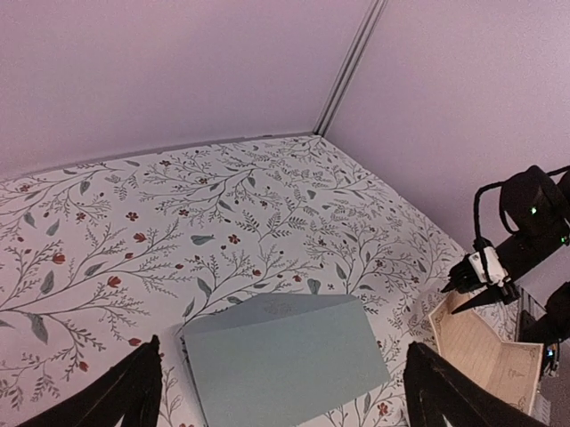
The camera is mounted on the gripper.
Q: Write the position of the envelope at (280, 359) relative to the camera as x, y, z, in m, using the axes x right, y down, z forward.
A: [-0.002, 0.157, 0.291]
